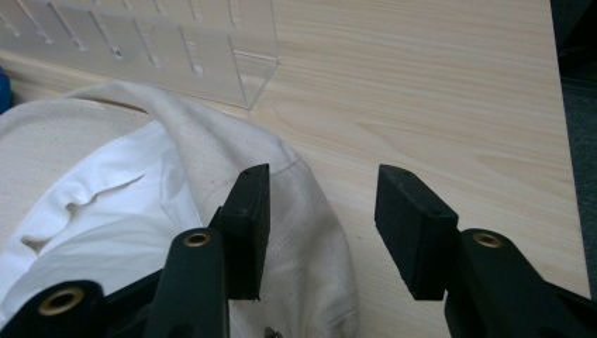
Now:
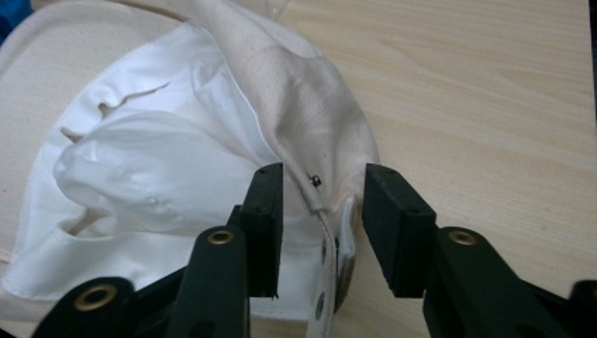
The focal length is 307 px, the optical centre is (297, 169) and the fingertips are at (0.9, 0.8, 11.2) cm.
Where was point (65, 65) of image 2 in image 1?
[34, 159]
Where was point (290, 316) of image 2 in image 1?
out of view
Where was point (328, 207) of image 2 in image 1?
out of view
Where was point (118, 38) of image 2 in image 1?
[92, 133]
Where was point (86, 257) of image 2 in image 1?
out of view
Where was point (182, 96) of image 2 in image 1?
[153, 193]
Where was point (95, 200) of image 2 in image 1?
out of view
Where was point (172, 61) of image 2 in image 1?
[146, 154]
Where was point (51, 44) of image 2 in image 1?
[22, 140]
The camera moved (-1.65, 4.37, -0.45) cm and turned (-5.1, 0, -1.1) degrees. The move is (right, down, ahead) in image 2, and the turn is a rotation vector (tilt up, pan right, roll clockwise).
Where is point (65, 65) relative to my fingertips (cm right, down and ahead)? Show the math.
Same point in image 1: (34, 159)
Lens distortion: small
With the camera's turn undone = (34, 159) rotated by (5.1, 0, 1.1) degrees = (32, 126)
Shift in y = 126 - 65 = 61 px
Pixels from centre = 126 - 169 = -43 px
Depth = (focal length * move down - pixels from centre * move ahead) / shift = (307 * 4.37 - (-43) * (-0.45)) / 61 = (1341.59 - 19.35) / 61 = 1322.24 / 61 = 21.7 cm
Right of the camera: about -16.6 cm
Down from the camera: about -7.4 cm
From the fingertips = (right, down, depth) - fingertips = (-16.6, -7.4, 21.7) - (0.9, 0.8, 11.2) = (-17.5, -8.2, 10.5) cm
Would closing now pinch that exact spot? no
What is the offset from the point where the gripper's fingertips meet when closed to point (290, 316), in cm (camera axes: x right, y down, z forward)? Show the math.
Same point in image 1: out of view, so can't triangulate
Estimated depth: about 13.2 cm
Right of the camera = (x - centre x) * depth / focal length = (290 - 297) * 13.2 / 307 = -0.3 cm
Down from the camera = (y - centre y) * depth / focal length = (316 - 169) * 13.2 / 307 = 6.3 cm
From the fingertips = (right, down, depth) - fingertips = (-0.3, 6.3, 13.2) - (0.9, 0.8, 11.2) = (-1.2, 5.5, 2.0) cm
Would closing now pinch that exact spot? no
